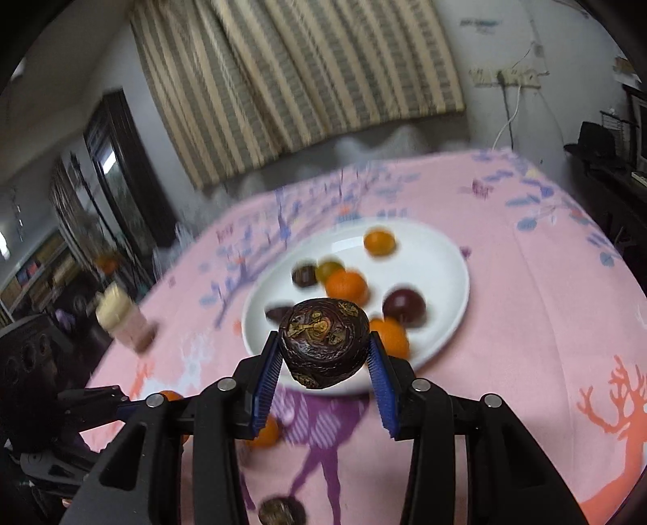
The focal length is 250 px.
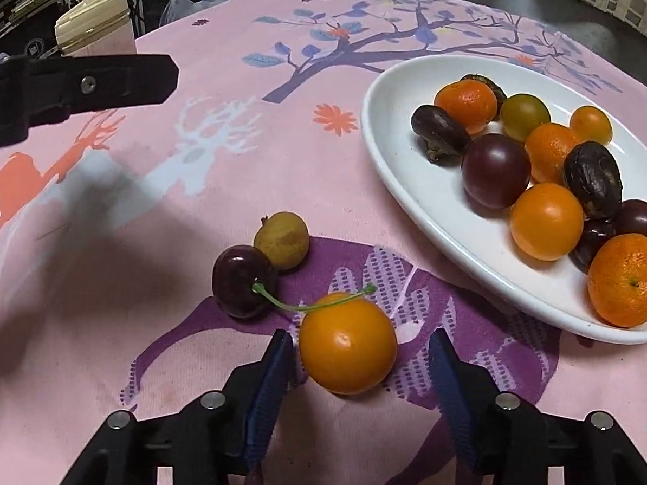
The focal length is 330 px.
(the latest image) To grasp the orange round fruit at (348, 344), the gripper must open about three centimetres.
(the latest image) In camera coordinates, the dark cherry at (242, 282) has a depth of twelve centimetres.
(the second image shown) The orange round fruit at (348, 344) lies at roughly eleven centimetres from the camera.
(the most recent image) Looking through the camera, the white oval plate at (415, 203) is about thirteen centimetres away.
